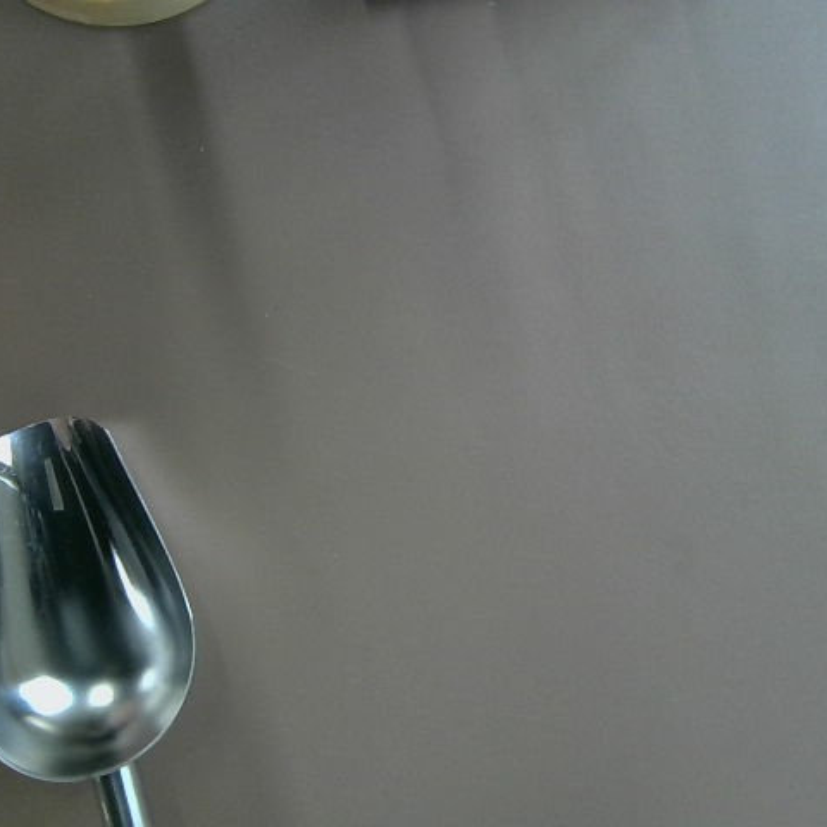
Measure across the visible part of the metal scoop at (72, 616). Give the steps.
Physical span ≈ 14.8 cm
Endpoints: (69, 419), (76, 779)
Span in the image = √((76 - 69)² + (779 - 419)²) = 360 px
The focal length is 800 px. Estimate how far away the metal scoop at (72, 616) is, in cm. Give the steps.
Distance = focal length · physical span / span in the image = 800 · 14.8 / 360 = 32.9 cm
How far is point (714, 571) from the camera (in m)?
0.371
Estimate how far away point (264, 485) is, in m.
0.362
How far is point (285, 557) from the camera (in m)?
0.363
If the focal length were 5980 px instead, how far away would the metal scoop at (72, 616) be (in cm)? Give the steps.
Distance = focal length · physical span / span in the image = 5980 · 14.8 / 360 = 245.8 cm
